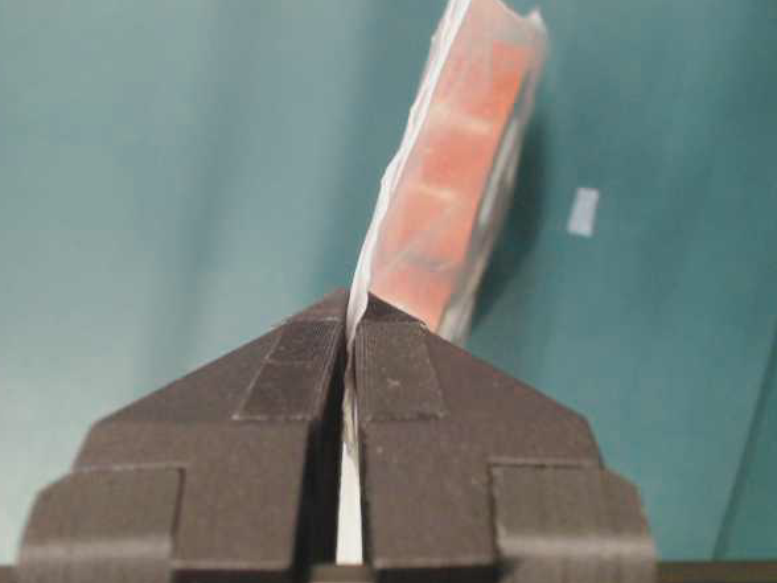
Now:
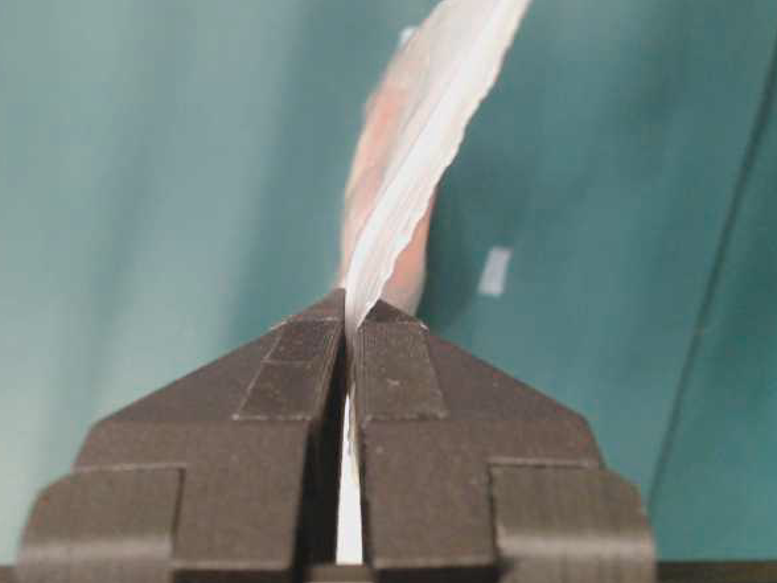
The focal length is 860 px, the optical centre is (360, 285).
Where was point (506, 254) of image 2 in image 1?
[597, 195]
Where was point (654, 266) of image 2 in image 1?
[753, 204]
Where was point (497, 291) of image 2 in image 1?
[587, 230]
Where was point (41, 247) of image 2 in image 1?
[137, 191]
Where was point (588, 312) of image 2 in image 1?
[683, 252]
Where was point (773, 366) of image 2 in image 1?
out of view
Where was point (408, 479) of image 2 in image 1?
on the gripper
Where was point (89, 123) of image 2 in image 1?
[183, 67]
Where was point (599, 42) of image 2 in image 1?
out of view
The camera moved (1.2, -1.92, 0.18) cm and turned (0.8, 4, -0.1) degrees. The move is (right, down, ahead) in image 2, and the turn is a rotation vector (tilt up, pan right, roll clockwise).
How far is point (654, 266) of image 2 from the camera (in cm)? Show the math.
Same point in image 1: (753, 204)
Lens distortion: small
With the camera's turn undone = (753, 204) rotated by (-0.8, -4, 0.1) degrees = (682, 219)
Parallax in y = 219 - 266 = -47 px
Pixels from centre = 219 - 285 = -66 px
Depth = (focal length * move down - pixels from centre * move ahead) / parallax = (860 * (-1.92) - (-66) * 0.18) / (-47) = (-1651.2 - (-11.88)) / (-47) = -1639.32 / (-47) = 34.9 cm
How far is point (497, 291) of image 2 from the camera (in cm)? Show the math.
Same point in image 1: (587, 230)
Lens distortion: small
With the camera's turn undone = (587, 230) rotated by (-0.8, -4, 0.1) degrees = (524, 243)
Parallax in y = 243 - 291 = -48 px
Pixels from centre = 243 - 285 = -42 px
Depth = (focal length * move down - pixels from centre * move ahead) / parallax = (860 * (-1.92) - (-42) * 0.18) / (-48) = (-1651.2 - (-7.56)) / (-48) = -1643.64 / (-48) = 34.2 cm
